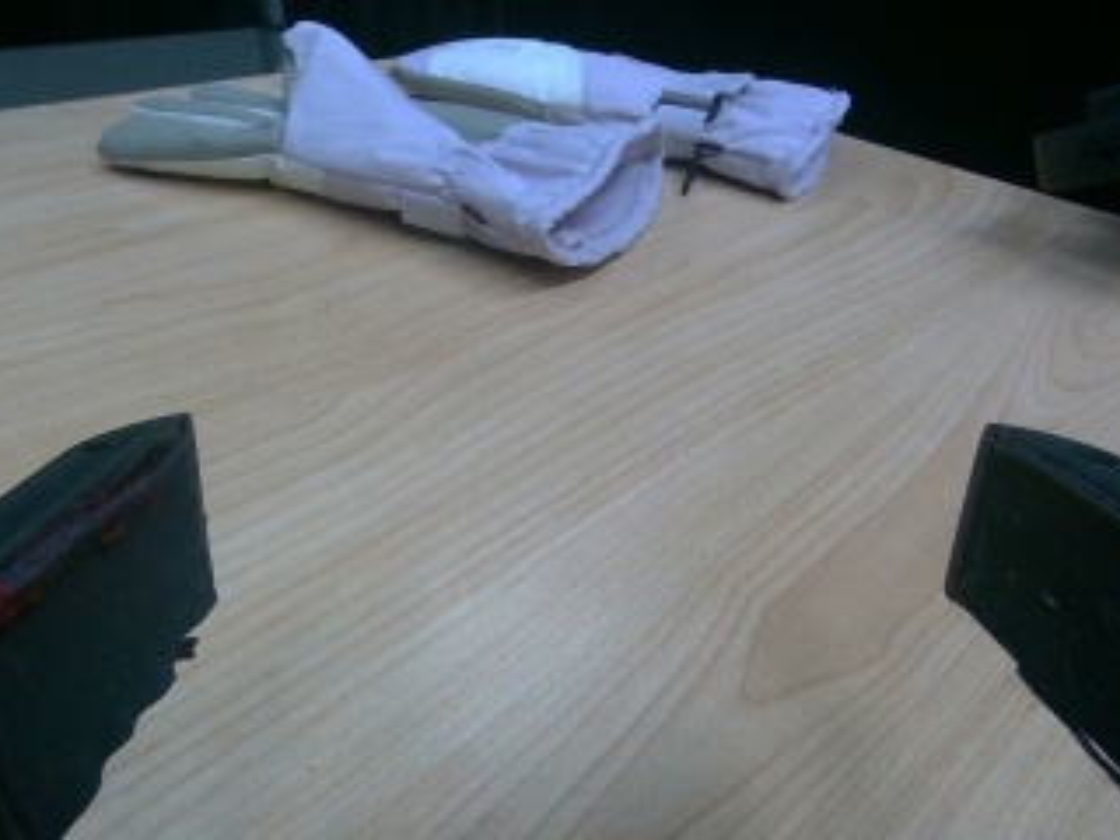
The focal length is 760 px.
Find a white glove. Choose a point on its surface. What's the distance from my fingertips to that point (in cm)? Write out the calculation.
Where the fingertips would meet: pixel (572, 471), depth ≈ 11.4 cm
White glove: pixel (747, 124), depth ≈ 36.0 cm
Forward = object depth - fingertip depth = 36.0 - 11.4 = 24.6 cm
Right of the fingertips ≈ 10.4 cm
Down from the fingertips ≈ -14.8 cm
Total distance = √(forward² + right² + down²) = √(24.6² + 10.4² + (-14.8)²) = 30.5 cm
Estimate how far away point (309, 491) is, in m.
0.186
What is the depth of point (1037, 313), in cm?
28.2
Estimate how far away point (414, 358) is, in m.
0.237
